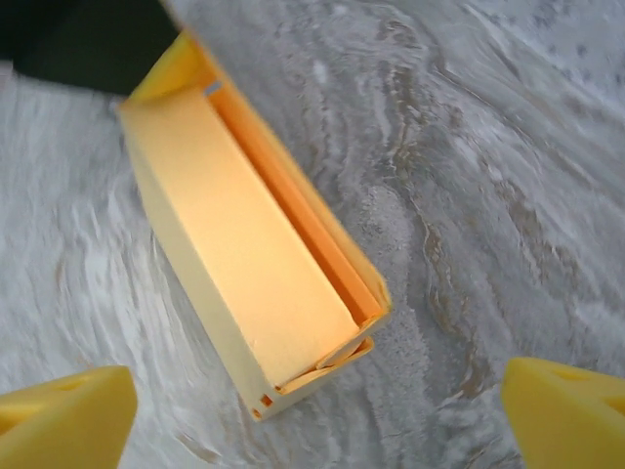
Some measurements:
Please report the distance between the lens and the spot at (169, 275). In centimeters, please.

24.6

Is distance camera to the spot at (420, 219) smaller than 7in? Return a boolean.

False

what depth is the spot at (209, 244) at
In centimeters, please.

14.9

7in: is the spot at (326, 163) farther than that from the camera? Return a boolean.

True

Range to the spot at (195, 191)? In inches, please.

6.2

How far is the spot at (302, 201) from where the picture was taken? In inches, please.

6.3

